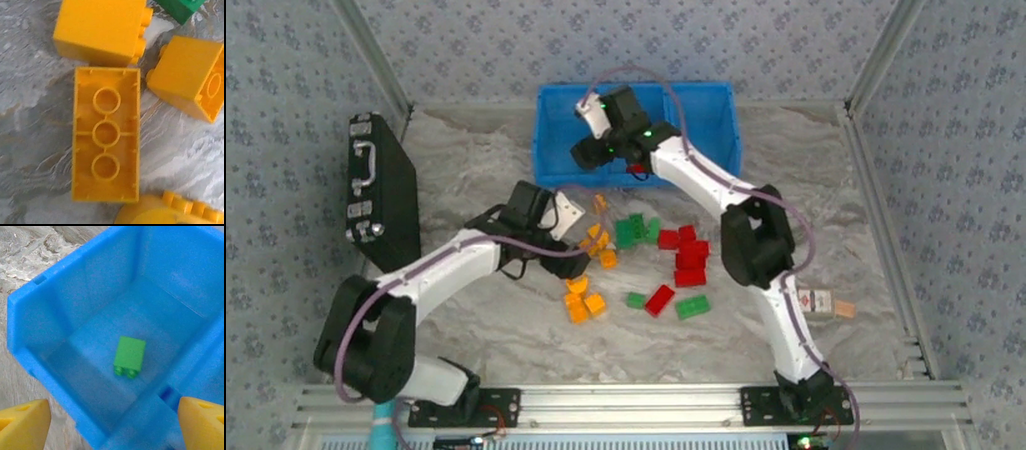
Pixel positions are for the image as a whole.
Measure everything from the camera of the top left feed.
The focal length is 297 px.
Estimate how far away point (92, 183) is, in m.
0.141
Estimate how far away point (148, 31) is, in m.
0.170
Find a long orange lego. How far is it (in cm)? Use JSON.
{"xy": [105, 132], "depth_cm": 14.6}
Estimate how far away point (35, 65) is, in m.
0.166
